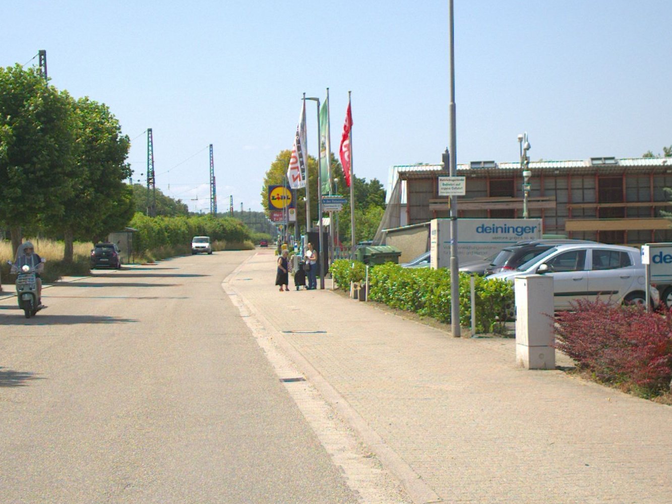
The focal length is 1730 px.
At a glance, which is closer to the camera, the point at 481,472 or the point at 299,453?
the point at 481,472

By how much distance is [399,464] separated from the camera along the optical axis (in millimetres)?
11841

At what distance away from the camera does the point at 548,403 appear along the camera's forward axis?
16.3 m

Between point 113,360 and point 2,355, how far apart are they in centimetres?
190

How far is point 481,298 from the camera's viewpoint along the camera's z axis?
93.3ft

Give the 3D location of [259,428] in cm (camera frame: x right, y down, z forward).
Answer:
(-64, 148, 1456)

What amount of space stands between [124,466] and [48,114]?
60.0 m

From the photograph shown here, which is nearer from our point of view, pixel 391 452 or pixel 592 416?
pixel 391 452

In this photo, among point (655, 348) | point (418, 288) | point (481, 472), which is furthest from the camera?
point (418, 288)

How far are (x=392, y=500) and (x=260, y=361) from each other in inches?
496

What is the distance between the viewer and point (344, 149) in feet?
244

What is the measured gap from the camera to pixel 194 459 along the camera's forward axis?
12.3 meters

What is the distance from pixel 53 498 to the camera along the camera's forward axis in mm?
10300

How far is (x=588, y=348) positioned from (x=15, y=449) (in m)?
8.76

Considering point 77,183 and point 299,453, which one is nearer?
point 299,453

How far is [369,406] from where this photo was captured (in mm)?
15910

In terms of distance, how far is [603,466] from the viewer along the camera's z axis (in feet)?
37.7

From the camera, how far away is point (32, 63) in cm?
7109

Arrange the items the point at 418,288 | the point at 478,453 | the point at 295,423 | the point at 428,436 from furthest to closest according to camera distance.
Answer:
the point at 418,288, the point at 295,423, the point at 428,436, the point at 478,453

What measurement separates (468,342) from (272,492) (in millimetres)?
15918

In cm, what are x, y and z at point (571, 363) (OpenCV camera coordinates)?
(285, 134, 2100)

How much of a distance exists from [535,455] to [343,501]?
91.3 inches

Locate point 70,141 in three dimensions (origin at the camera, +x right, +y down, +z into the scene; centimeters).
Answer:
(-1088, -450, 7067)
